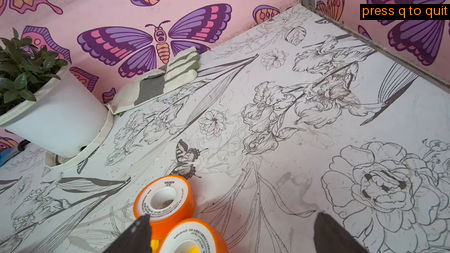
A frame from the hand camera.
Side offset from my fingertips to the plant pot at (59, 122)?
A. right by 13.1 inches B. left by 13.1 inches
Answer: B.
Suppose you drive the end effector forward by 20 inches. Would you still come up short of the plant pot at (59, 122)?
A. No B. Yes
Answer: A.
